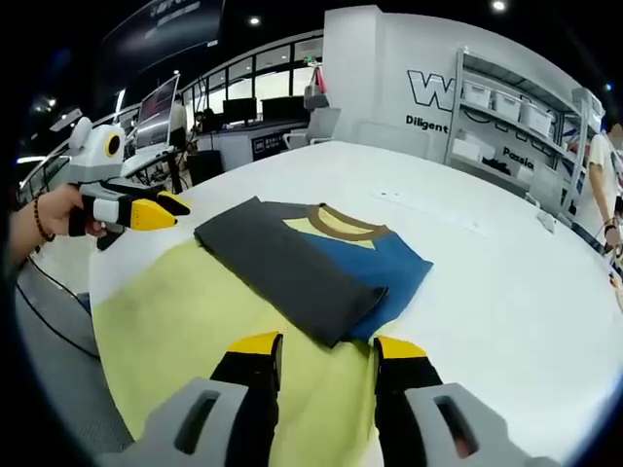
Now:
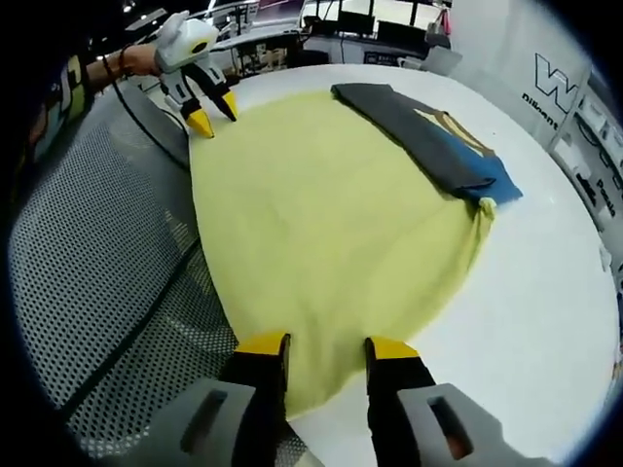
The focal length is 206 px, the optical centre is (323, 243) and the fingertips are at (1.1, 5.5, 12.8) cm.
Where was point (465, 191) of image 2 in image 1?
[350, 335]
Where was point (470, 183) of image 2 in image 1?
[356, 316]
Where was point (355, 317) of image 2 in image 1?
out of view
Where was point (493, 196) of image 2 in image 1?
[388, 312]
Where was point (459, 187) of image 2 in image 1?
[341, 335]
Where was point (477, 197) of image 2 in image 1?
[365, 337]
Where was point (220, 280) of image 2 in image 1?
out of view
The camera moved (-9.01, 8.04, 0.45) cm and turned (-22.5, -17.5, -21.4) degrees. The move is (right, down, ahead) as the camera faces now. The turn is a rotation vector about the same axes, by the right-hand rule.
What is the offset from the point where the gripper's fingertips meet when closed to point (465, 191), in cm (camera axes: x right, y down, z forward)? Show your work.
In image 1: (350, 335)
Lens distortion: too large to triangulate
Estimated depth ≈ 17.2 cm
Right of the camera ≈ 14.8 cm
Down from the camera ≈ -5.4 cm
Offset = (right, down, depth) − fingertips = (14.8, -5.4, 17.2) − (1.1, 5.5, 12.8) = (13.7, -10.9, 4.4) cm
Would closing now pinch that exact spot? no
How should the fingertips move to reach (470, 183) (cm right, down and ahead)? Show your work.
In image 1: (356, 316)
Lens distortion: too large to triangulate
Estimated depth ≈ 17.8 cm
Right of the camera ≈ 16.2 cm
Down from the camera ≈ -6.6 cm
Offset = (right, down, depth) − fingertips = (16.2, -6.6, 17.8) − (1.1, 5.5, 12.8) = (15.1, -12.1, 5.0) cm
Would closing now pinch that exact spot? no
